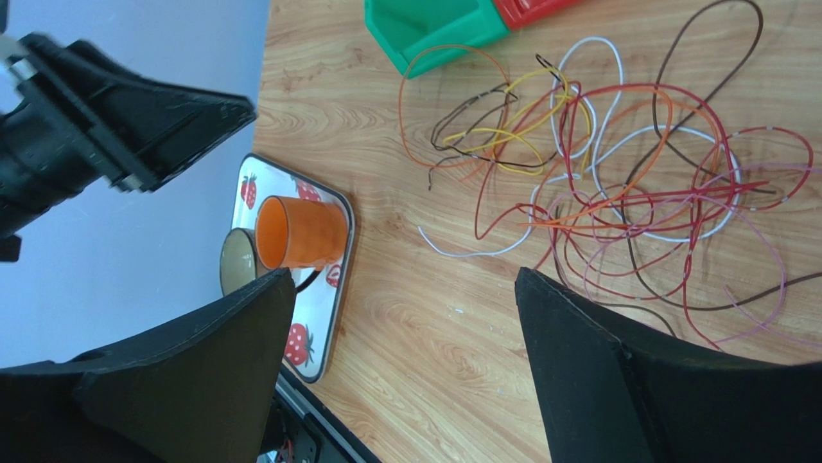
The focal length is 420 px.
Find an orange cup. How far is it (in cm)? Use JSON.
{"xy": [300, 232], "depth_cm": 47.4}
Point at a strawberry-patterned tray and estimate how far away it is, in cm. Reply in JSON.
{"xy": [266, 181], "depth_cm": 68.8}
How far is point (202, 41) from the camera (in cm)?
70.6
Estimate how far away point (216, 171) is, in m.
0.779
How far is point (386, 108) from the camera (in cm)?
48.2
